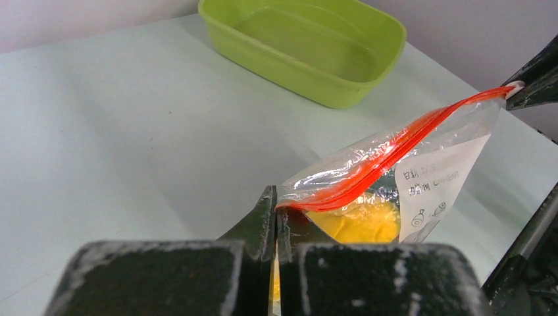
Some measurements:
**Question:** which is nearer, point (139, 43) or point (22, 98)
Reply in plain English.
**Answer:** Point (22, 98) is in front.

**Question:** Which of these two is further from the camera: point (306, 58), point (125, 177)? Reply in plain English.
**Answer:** Point (306, 58).

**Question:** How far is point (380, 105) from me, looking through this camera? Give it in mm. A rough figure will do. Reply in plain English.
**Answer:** Somewhere near 529 millimetres.

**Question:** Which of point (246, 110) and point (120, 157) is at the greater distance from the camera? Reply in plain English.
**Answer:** Point (246, 110) is the more distant one.

